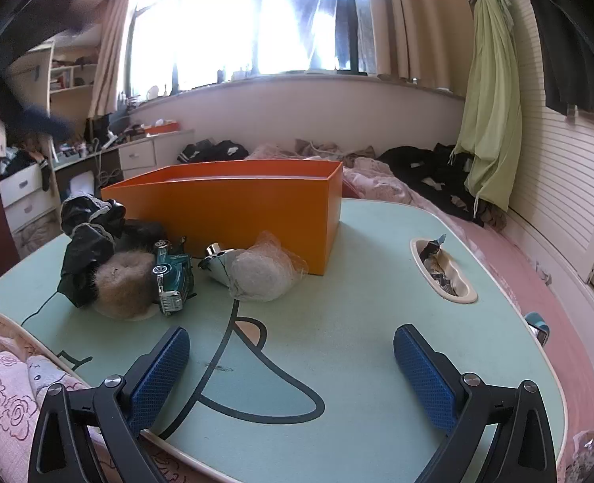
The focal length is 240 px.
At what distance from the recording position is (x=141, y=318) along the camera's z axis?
0.13 metres

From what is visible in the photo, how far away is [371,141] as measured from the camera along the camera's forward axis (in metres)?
1.24

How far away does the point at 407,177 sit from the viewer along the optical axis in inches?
42.54

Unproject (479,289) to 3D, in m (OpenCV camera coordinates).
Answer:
(0.151, 0.036, 0.159)

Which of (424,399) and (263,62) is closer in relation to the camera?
(424,399)

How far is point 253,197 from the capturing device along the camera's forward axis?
16.1cm

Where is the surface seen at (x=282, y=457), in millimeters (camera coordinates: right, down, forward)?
(-5, 80, 66)

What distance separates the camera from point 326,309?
149 millimetres

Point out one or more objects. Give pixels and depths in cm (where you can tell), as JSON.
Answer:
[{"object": "table", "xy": [351, 345], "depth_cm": 12.1}, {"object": "orange box", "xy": [232, 214], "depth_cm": 17.0}, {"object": "tabletop", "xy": [468, 295], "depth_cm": 15.1}, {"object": "crumpled black cloth", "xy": [89, 242], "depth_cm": 12.9}, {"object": "green cloth", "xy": [489, 106]}, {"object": "tan furry ring", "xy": [124, 286]}]

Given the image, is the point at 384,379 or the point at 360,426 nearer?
the point at 360,426

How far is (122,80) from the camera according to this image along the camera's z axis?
1327 millimetres

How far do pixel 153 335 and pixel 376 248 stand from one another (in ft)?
0.64

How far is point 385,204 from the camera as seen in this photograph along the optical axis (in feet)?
1.14

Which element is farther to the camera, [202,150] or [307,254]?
[202,150]

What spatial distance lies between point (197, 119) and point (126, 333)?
5.484 ft

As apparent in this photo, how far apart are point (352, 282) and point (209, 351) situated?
4.33 inches

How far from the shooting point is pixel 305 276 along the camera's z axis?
180 millimetres

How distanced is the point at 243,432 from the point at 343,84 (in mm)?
1464
